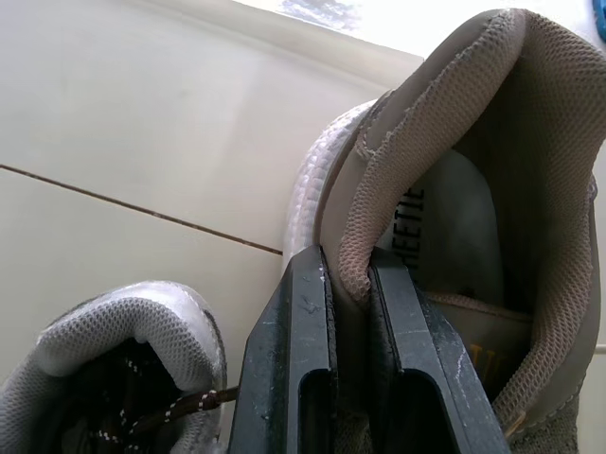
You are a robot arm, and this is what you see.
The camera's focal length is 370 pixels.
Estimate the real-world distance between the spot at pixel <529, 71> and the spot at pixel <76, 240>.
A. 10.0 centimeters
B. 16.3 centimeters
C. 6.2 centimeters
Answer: B
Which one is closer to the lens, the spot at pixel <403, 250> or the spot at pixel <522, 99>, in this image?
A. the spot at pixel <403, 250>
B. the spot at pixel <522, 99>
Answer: B
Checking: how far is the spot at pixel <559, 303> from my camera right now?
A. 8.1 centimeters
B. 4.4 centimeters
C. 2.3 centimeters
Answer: A
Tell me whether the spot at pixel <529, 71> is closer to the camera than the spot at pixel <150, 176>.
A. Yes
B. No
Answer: A
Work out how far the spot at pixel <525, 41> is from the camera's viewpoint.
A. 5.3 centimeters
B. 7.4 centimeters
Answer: B
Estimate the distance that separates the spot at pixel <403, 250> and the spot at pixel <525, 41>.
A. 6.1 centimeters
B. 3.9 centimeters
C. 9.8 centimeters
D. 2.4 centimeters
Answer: A
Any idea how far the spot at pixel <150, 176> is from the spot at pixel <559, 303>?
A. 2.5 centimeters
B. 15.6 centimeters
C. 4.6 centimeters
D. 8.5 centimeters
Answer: B
